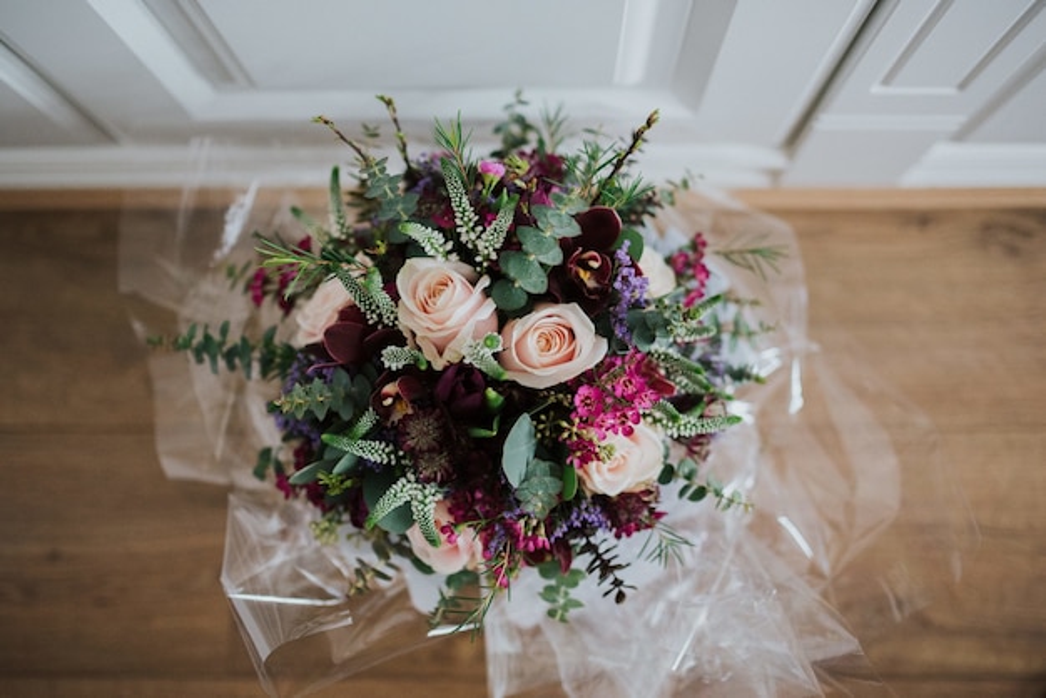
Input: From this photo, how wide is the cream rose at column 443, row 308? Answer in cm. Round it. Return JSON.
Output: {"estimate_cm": 6}
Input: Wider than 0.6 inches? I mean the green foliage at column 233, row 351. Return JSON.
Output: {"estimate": true}
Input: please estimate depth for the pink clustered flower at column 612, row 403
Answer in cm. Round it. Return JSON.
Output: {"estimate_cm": 50}
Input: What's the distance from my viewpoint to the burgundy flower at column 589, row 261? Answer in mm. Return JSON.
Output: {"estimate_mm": 501}
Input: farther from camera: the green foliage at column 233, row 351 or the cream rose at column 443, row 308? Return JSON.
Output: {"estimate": "green foliage"}
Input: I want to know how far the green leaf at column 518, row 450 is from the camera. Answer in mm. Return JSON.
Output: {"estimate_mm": 488}
